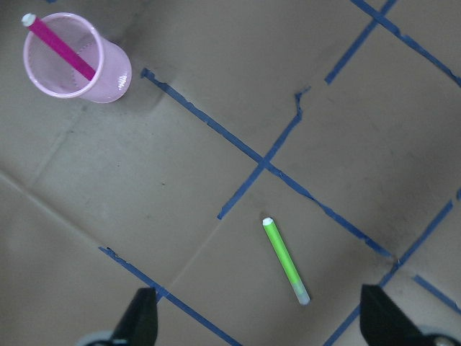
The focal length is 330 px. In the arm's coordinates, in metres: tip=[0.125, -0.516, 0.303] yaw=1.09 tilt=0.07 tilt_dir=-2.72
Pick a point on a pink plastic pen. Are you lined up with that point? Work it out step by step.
Pink plastic pen: pixel (31, 21)
Spot straight below the gripper: (253, 203)
Gap right in the image ≈ -0.226 m
Gap up in the image ≈ 0.210 m
Image right, in the arm's axes = (cos(yaw), sin(yaw)) = (cos(1.09), sin(1.09)) = (0.462, 0.887)
Image up, in the arm's axes = (-sin(yaw), cos(yaw)) = (-0.887, 0.462)
Move = gap right × image right + gap up × image up = -0.226 × (0.462, 0.887) + 0.210 × (-0.887, 0.462) = (-0.291, -0.103) m
Goal = tip + move = (0.125, -0.516) + (-0.291, -0.103) = (-0.166, -0.619) m
Distance to move = √((-0.291)² + (-0.103)²) = 0.309 m
Lined up (within 0.02 m)? 0.309 ≥ 0.02, so no
